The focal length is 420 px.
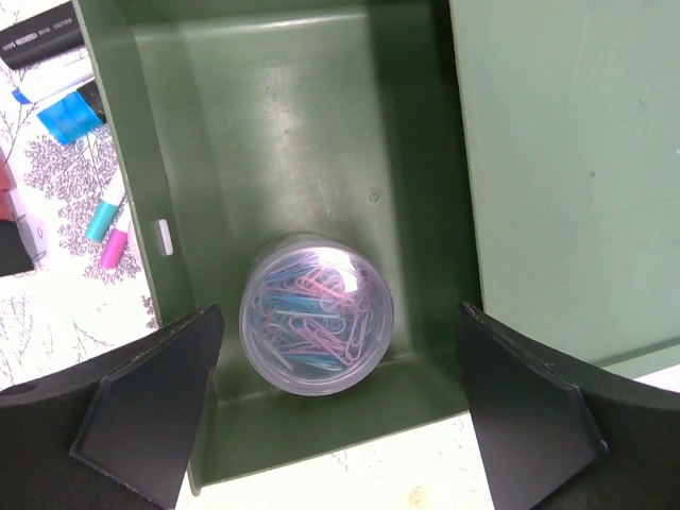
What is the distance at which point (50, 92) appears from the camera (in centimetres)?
29.2

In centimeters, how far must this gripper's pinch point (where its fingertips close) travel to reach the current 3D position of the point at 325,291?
1.8

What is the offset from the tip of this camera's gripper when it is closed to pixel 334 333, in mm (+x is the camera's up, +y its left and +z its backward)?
(-10, 1, -17)

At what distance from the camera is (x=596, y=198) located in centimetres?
16.2

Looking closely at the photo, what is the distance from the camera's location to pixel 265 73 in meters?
0.19

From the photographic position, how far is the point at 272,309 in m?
0.16

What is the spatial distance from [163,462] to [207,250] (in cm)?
11.2

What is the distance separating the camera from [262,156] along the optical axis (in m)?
0.20

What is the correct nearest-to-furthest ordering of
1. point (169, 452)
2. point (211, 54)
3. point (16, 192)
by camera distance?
point (169, 452) → point (211, 54) → point (16, 192)

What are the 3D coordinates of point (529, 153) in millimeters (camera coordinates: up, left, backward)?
(39, -69, -152)

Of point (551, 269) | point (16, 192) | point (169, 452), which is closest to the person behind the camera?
point (169, 452)

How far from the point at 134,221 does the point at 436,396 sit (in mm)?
148

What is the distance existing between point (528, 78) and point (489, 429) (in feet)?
0.40

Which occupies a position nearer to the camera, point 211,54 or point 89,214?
point 211,54

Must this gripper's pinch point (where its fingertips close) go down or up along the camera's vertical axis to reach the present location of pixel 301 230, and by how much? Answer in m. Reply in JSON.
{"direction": "up", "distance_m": 0.034}

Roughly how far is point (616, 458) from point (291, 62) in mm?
193

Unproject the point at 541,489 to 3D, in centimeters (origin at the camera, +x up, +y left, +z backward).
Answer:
(-4.7, -4.1, -8.4)

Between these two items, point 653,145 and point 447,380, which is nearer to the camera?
point 653,145

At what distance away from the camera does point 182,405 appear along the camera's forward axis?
111mm

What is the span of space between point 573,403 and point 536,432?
0.059 feet

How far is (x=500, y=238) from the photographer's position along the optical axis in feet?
0.50

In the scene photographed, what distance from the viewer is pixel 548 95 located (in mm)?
152

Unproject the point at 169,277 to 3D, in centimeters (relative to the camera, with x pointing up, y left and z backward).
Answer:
(-0.7, 6.6, -16.0)

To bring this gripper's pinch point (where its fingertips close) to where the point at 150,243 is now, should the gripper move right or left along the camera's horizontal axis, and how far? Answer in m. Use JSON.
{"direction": "left", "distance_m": 0.064}

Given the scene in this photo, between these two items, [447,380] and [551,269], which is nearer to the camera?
[551,269]

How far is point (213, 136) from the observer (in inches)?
7.55

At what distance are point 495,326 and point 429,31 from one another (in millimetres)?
162
